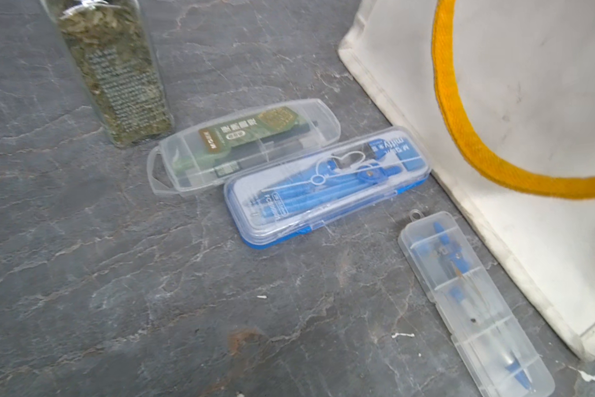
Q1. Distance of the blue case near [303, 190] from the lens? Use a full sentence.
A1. Looking through the camera, the blue case near [303, 190] is about 0.214 meters away.

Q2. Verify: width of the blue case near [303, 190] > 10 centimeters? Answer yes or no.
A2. no

